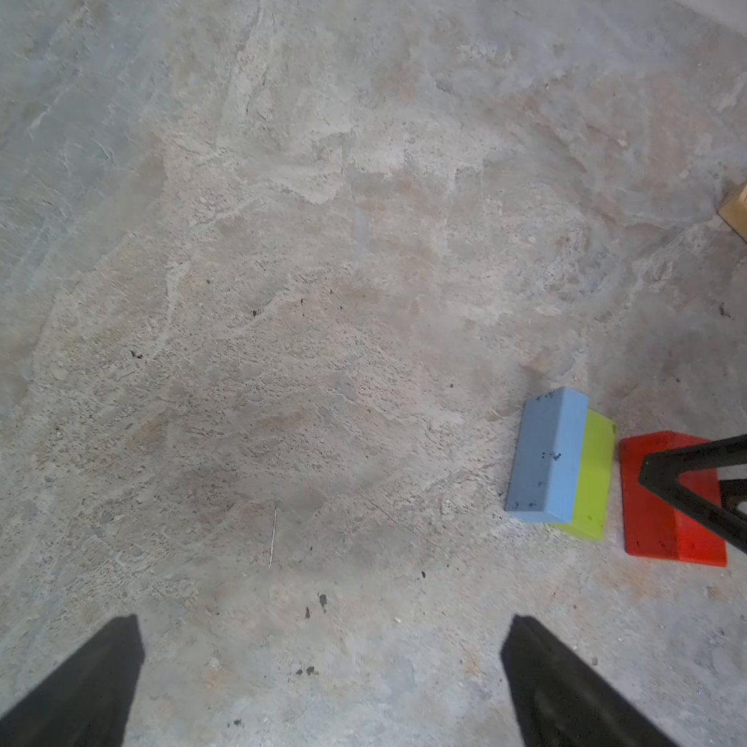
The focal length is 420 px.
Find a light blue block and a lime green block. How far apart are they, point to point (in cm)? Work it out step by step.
Light blue block: at (542, 491), depth ~ 19.5 cm
Lime green block: at (584, 527), depth ~ 20.7 cm
Difference across the image ~ 3.4 cm
Depth difference = 20.7 - 19.5 = 1.2 cm
Distance = sqrt(difference across the image**2 + depth difference**2) = sqrt(3.4**2 + 1.2**2) = 3.6 cm
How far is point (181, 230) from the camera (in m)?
0.212
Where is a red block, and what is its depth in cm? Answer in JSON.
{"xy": [662, 533], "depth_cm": 20.8}
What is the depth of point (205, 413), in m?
0.194
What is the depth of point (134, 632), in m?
0.089
